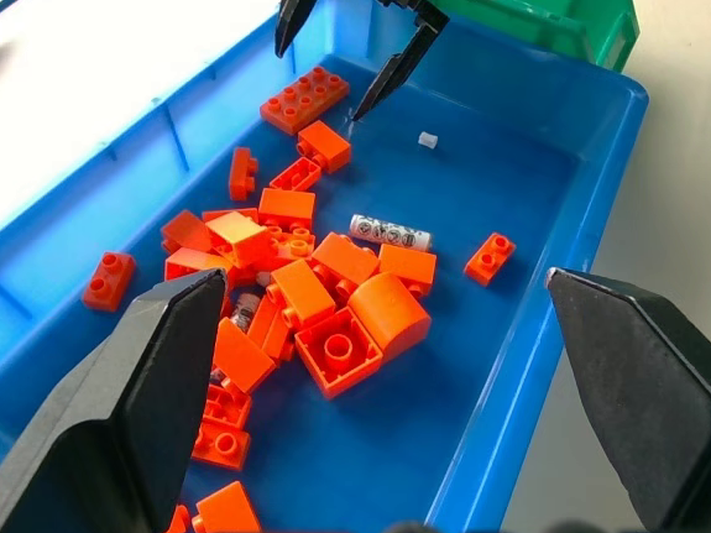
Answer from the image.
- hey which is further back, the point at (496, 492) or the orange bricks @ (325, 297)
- The farther one is the orange bricks @ (325, 297).
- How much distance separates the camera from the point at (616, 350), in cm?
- About 7.8 centimetres.
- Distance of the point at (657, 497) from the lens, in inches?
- It's 2.7 inches away.
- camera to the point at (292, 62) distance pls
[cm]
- About 32.1 centimetres from the camera.
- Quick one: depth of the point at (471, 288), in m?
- I'd estimate 0.255 metres.
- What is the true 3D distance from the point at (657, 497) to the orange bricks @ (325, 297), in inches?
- 6.3 inches or so.
